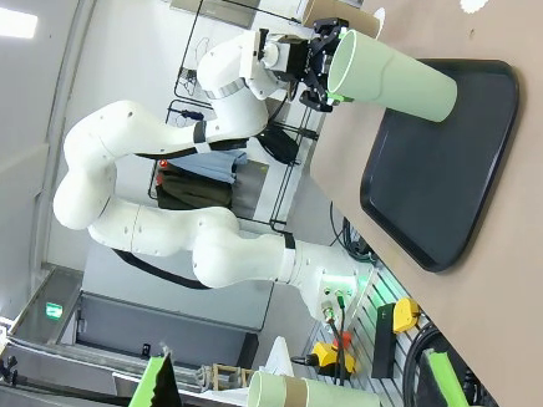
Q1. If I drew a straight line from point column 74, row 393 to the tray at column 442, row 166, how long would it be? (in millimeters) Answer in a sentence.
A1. The tray at column 442, row 166 lies at a distance from point column 74, row 393 of about 622 mm.

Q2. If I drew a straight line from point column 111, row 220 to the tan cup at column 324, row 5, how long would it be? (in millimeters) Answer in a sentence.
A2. The tan cup at column 324, row 5 lies at a distance from point column 111, row 220 of about 647 mm.

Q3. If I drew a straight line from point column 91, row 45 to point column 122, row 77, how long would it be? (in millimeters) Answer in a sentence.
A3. Point column 122, row 77 lies at a distance from point column 91, row 45 of about 474 mm.

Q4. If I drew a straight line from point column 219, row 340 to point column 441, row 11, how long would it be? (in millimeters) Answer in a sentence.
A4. Point column 441, row 11 lies at a distance from point column 219, row 340 of about 4659 mm.

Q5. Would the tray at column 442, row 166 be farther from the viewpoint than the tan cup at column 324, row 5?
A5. No

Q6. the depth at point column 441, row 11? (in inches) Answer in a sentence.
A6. Point column 441, row 11 appears at a camera distance of 25.6 in.

